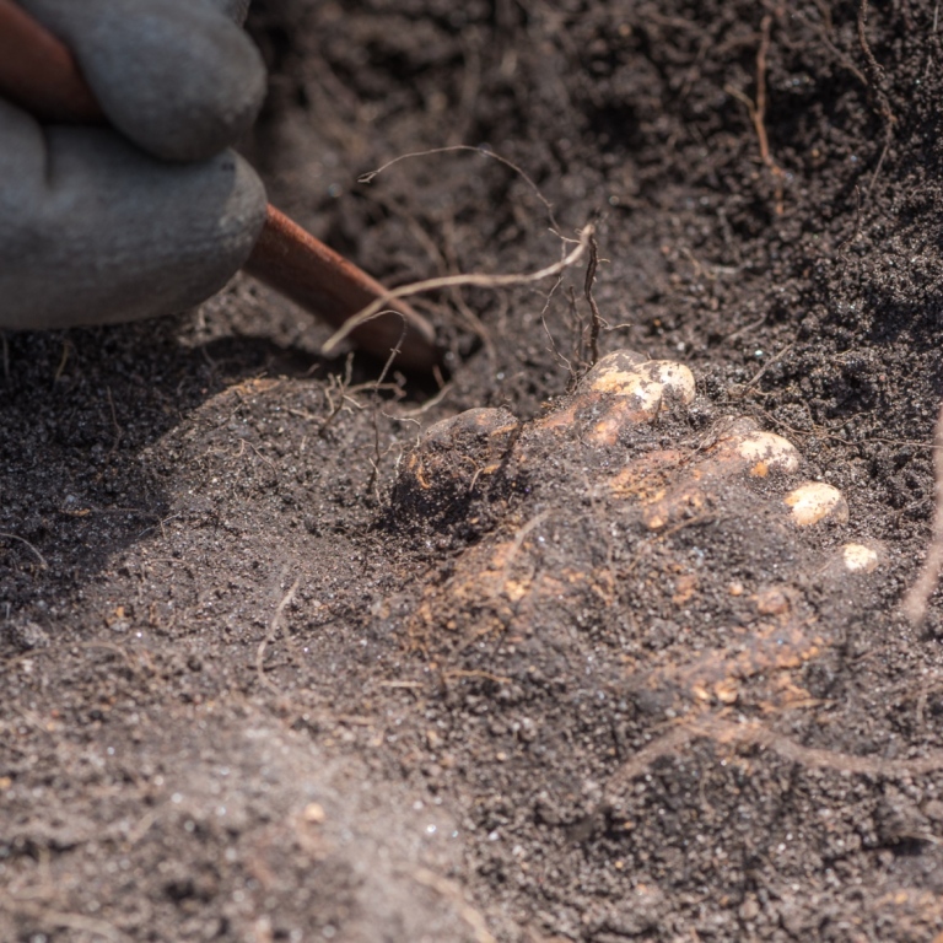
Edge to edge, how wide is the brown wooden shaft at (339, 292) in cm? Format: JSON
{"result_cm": 1.0}

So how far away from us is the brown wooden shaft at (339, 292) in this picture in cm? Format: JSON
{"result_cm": 21.6}

